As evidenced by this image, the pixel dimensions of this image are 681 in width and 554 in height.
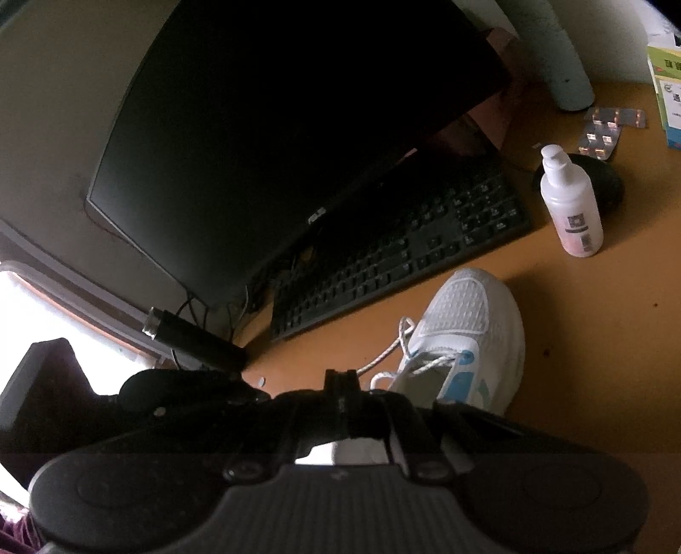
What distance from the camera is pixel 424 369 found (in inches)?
8.76

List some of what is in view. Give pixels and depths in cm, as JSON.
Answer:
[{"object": "white bottle", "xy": [573, 205], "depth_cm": 17.9}, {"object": "white shoe", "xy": [464, 337], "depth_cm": 21.7}, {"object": "black keyboard", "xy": [400, 252], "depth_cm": 38.0}]

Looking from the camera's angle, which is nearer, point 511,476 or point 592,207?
point 511,476

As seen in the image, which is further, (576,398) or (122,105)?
(122,105)

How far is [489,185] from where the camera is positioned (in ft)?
1.018

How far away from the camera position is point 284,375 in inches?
19.07

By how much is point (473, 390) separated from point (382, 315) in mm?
211

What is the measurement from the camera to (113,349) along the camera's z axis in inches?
26.41

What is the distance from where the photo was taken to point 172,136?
1.025 feet

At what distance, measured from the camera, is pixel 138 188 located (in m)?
0.374

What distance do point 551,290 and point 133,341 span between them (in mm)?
835

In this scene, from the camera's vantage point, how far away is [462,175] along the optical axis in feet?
1.134

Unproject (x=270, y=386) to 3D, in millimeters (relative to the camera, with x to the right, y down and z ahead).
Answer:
(-113, 140, 500)

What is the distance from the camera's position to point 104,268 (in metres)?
0.598

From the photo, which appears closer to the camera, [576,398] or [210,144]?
[576,398]

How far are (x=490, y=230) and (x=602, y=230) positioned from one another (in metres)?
0.120

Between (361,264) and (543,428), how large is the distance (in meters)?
0.303

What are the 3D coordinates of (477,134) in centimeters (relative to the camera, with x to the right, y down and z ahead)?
(17.9, -21.5, 34.4)
